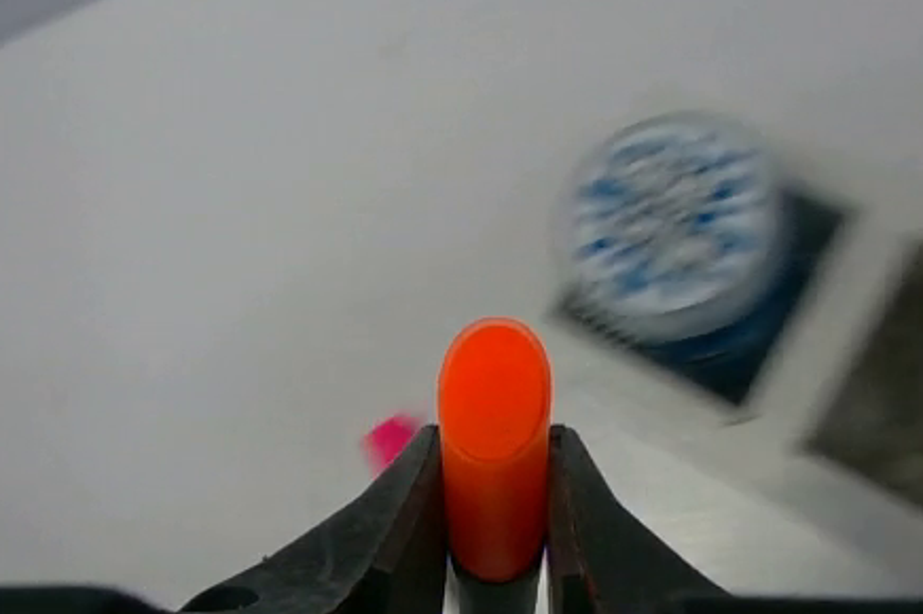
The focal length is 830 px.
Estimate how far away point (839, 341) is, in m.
0.246
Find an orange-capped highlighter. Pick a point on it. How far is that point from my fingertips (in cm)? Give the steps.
Where the fingertips would meet: pixel (498, 450), depth ≈ 14.9 cm
Orange-capped highlighter: pixel (496, 369), depth ≈ 11.5 cm
Ahead = object depth - fingertip depth = 11.5 - 14.9 = -3.4 cm
Right of the fingertips ≈ 0.1 cm
Down from the fingertips ≈ -1.5 cm
Total distance = sqrt(ahead^2 + right^2 + down^2) = sqrt((-3.4)^2 + 0.1^2 + (-1.5)^2) = 3.7 cm
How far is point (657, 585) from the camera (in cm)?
7.7
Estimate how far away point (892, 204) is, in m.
0.251
